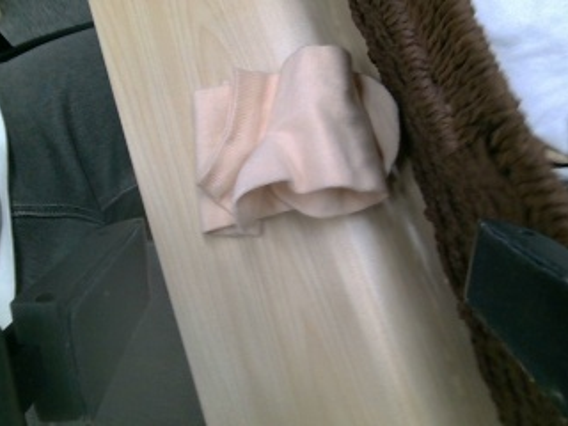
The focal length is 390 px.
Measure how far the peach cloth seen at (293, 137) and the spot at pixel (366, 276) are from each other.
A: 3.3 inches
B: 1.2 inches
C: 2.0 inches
A
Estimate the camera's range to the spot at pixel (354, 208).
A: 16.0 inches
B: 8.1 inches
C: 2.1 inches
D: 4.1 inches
B
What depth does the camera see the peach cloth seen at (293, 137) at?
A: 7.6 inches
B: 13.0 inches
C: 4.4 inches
A
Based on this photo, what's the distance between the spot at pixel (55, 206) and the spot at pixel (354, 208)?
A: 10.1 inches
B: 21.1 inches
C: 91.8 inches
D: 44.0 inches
A
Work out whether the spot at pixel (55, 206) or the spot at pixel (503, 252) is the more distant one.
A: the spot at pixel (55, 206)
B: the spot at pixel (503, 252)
A
